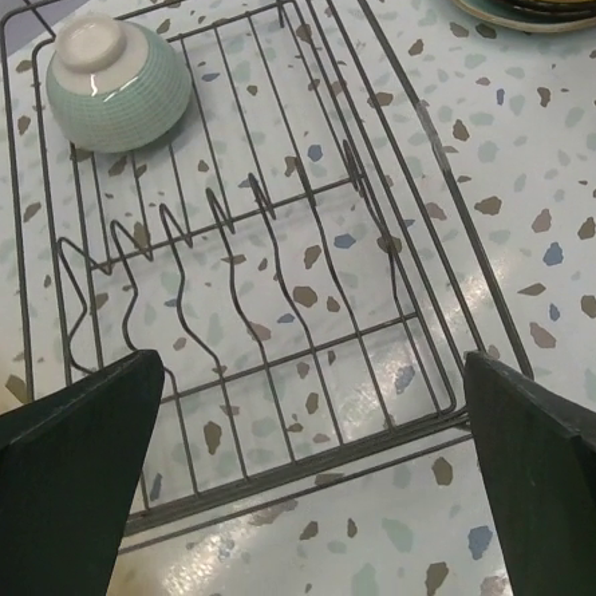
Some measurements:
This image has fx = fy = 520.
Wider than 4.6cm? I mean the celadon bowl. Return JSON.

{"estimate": true}

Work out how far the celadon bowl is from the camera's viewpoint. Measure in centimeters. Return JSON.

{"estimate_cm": 36.9}

